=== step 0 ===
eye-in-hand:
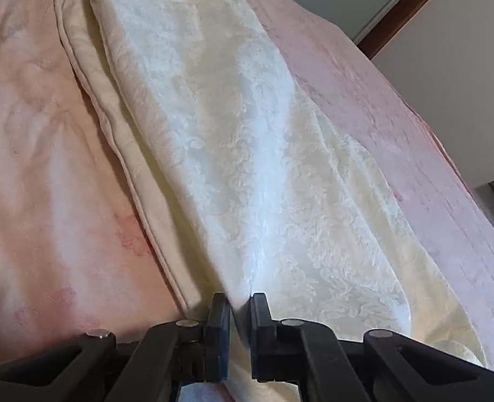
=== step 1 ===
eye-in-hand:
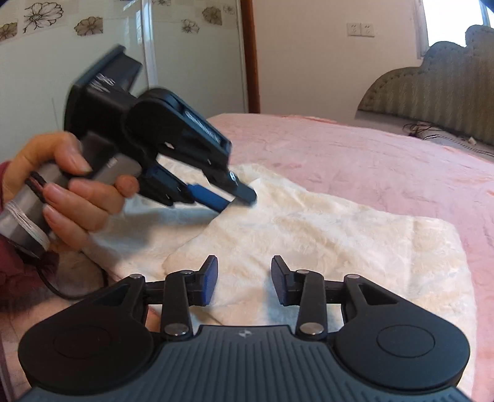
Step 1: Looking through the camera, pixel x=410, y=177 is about 350 mm away.
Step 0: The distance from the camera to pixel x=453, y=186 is 618 mm.
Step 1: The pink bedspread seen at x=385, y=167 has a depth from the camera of 390 mm.
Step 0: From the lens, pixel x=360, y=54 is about 776 mm away.
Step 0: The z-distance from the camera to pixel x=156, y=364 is 76 mm.
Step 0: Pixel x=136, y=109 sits 168 mm from the camera.
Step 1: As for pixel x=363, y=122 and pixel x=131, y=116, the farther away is pixel x=363, y=122.
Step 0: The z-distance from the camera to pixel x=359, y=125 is 470 mm.
